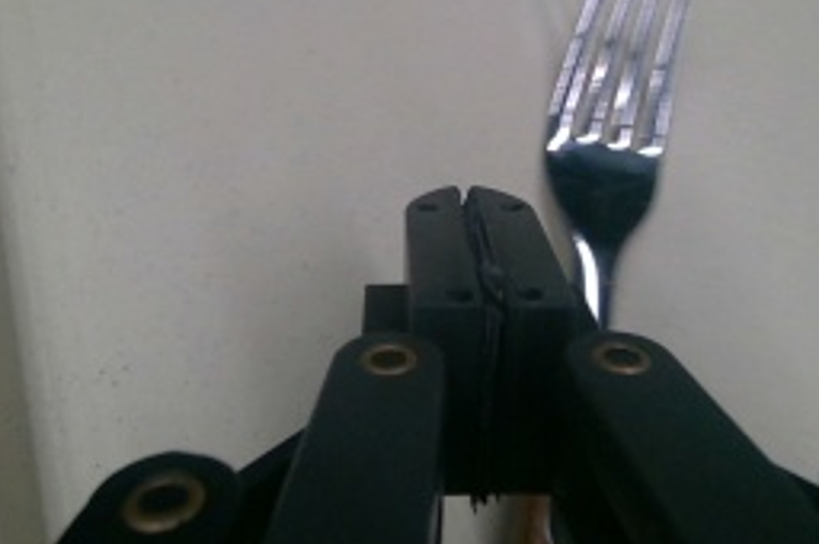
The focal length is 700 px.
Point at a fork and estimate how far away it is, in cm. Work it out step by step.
Pixel: (612, 97)
Edge pixels: (547, 116), (665, 145)
Apparent size = sqrt((665 - 547)**2 + (145 - 116)**2) = 122 px
Physical size ~ 2.5 cm
Depth = focal length * physical size / apparent size = 700 * 2.5 / 122 = 14.3 cm
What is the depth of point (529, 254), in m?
0.08
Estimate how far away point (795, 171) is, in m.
0.14
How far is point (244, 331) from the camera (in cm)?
12.3
